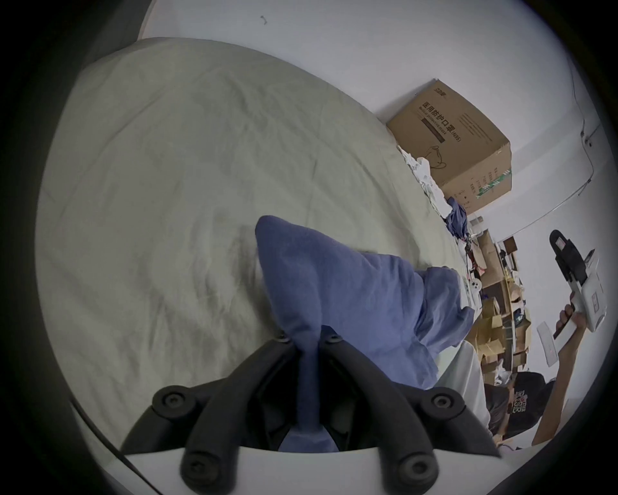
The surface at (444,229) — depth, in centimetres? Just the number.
58.9

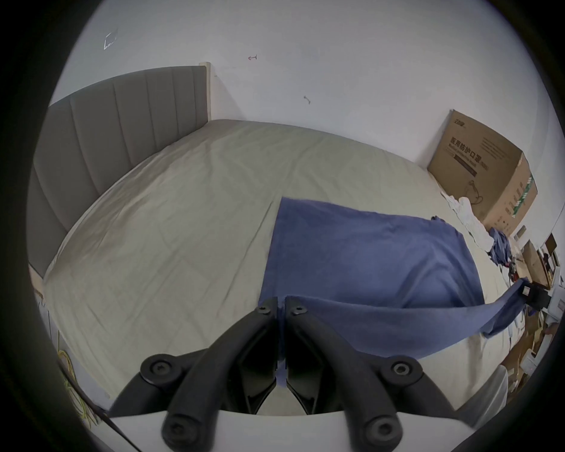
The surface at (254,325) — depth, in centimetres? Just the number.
7.5

